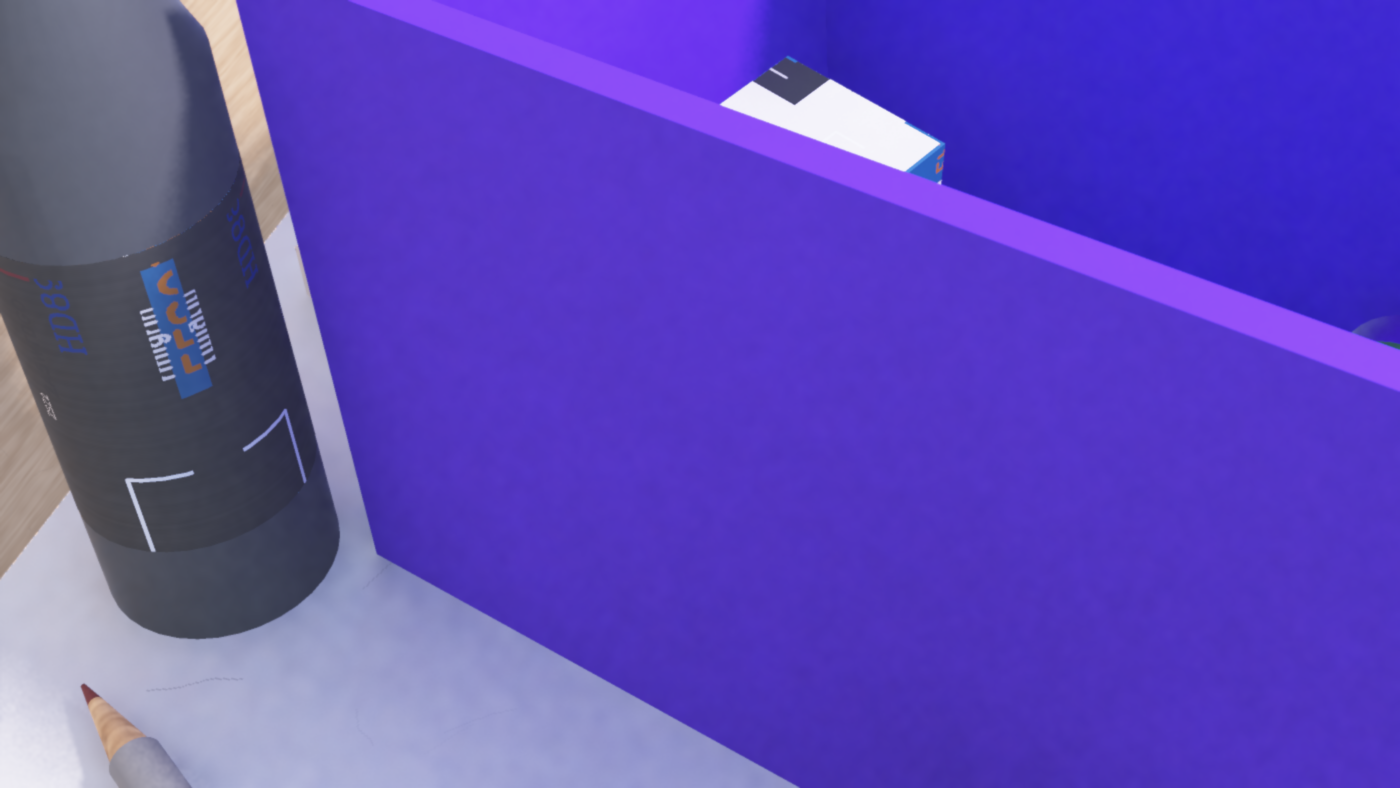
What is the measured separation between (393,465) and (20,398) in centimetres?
53.2

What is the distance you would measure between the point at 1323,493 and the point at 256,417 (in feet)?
1.055

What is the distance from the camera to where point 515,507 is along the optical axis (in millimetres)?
571

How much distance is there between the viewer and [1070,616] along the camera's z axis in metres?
0.445

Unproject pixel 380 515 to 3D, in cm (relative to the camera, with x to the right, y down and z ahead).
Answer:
(-10.1, 3.8, 62.7)

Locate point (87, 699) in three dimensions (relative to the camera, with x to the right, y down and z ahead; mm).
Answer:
(-184, 92, 594)

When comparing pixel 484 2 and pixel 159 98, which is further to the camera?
pixel 484 2

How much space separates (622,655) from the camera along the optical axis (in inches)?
22.97

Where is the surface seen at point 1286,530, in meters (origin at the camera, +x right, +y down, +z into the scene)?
(0.115, 0.027, 0.389)

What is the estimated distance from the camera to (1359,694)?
15.88 inches

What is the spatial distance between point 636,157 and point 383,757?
0.226 meters

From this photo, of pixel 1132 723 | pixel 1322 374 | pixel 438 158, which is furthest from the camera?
pixel 438 158

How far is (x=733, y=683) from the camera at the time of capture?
0.554 m

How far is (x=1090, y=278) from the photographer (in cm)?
38.2

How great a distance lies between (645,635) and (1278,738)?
0.199 metres

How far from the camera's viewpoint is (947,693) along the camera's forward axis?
1.616 ft

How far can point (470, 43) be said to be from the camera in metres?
0.458

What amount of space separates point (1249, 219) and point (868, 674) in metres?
0.250

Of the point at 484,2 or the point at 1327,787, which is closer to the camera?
the point at 1327,787

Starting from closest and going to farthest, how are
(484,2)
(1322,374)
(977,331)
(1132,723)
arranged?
(1322,374) → (977,331) → (1132,723) → (484,2)

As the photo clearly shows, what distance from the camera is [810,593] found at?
0.504 m

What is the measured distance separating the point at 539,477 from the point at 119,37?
0.529 ft

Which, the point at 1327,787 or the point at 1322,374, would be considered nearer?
the point at 1322,374
